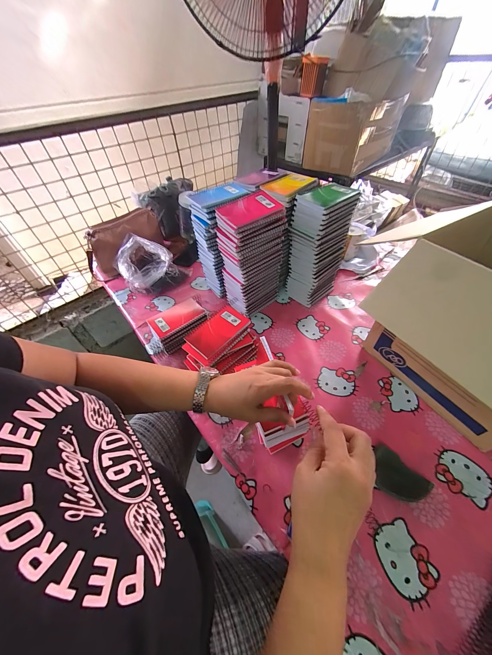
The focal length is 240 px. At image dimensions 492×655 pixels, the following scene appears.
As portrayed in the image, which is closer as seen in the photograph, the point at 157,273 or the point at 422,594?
the point at 422,594

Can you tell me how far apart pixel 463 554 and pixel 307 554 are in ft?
1.08

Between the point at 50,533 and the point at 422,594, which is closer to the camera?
the point at 50,533

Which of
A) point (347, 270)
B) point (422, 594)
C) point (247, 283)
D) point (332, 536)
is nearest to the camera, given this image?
point (332, 536)

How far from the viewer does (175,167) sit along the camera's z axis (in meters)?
0.98

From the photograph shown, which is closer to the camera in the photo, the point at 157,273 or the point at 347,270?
the point at 157,273

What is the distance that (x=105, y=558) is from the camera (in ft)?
0.55

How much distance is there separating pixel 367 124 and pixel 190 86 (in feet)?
5.74

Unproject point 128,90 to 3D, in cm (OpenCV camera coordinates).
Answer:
(-85.6, -172.1, 174.3)

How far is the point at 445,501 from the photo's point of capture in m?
0.40

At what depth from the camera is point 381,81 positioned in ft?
2.67

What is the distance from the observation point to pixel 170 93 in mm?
1855

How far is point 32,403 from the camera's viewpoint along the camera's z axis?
0.21 m

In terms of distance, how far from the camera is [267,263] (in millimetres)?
615

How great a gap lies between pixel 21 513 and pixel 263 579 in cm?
40.6

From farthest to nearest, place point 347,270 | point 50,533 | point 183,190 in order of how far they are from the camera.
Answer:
point 183,190 > point 347,270 > point 50,533

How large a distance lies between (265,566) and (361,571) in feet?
0.52

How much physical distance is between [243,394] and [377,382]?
381mm

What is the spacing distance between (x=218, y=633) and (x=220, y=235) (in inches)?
26.08

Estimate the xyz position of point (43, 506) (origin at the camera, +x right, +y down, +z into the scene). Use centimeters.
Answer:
(-14.4, 12.8, 17.1)

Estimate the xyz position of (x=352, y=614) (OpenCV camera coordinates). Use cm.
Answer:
(14.3, 38.5, 32.2)

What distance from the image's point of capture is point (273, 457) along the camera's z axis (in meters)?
0.45

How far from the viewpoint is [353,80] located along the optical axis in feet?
2.65
